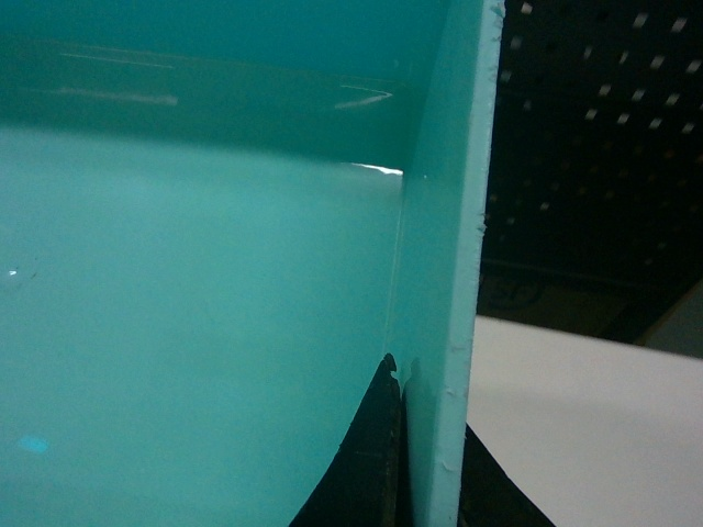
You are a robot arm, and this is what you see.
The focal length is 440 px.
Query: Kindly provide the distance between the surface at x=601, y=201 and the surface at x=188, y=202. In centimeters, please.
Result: approximately 61.5 cm
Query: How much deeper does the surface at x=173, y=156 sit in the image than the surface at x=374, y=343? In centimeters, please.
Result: approximately 2.5 cm
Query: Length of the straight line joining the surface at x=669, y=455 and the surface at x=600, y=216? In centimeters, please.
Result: approximately 39.0 cm
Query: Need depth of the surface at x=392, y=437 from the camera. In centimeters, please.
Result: approximately 7.4 cm
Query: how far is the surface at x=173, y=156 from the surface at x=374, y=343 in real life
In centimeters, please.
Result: approximately 11.4 cm
